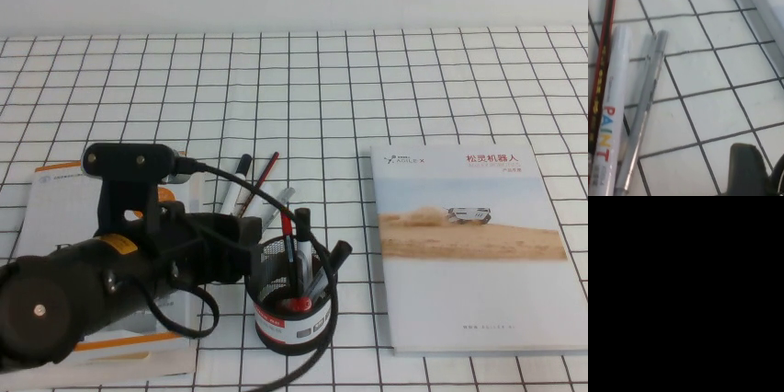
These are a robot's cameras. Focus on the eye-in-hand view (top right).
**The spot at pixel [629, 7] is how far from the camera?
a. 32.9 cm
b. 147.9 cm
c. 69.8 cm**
a

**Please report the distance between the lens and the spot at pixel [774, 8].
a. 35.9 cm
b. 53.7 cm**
a

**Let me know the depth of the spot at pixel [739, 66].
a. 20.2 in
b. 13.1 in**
b

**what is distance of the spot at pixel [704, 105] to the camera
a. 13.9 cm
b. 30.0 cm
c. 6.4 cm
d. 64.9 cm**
b

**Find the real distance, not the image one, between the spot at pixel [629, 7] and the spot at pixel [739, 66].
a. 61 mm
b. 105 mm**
b

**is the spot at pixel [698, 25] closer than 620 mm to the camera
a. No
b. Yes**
b

